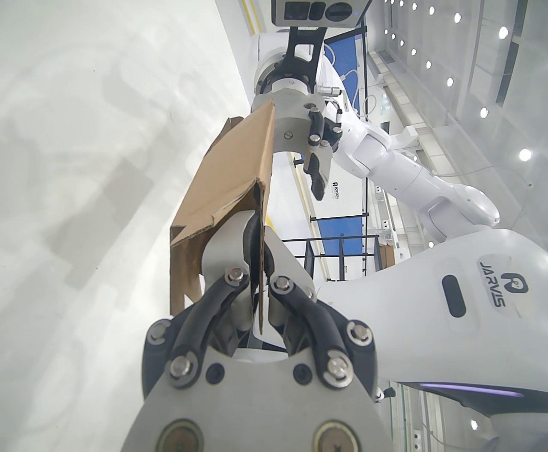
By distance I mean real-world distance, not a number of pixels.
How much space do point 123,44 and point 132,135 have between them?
116mm

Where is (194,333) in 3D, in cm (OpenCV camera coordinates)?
(-2.2, 3.4, 6.6)

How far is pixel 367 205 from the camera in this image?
12.140 ft

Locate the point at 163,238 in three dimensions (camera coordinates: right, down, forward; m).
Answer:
(-0.140, 0.012, 0.290)

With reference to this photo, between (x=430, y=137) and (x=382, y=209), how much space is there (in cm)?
210.7

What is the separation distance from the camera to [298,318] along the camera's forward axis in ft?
0.251

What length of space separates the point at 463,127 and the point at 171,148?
18.804 feet

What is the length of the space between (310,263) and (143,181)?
2031 mm

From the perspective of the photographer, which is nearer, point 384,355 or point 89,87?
point 89,87

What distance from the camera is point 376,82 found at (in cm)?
506.2

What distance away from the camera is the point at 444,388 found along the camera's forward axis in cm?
29.3

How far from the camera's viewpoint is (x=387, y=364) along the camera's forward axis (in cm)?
35.8

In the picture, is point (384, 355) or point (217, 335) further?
point (384, 355)

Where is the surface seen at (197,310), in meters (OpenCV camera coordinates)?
(-0.024, 0.030, 0.074)

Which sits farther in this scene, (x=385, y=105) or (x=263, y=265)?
(x=385, y=105)

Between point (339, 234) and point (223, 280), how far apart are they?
13.878ft

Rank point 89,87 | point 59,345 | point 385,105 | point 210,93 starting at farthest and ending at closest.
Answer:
point 385,105 > point 210,93 > point 89,87 > point 59,345

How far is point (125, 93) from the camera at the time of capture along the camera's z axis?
241 mm

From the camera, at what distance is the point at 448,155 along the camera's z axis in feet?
13.603

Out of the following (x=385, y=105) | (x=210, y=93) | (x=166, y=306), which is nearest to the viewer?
(x=166, y=306)

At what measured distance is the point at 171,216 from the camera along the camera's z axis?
305mm

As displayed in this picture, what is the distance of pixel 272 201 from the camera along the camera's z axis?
2.450 meters

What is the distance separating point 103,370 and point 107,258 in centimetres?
11.6
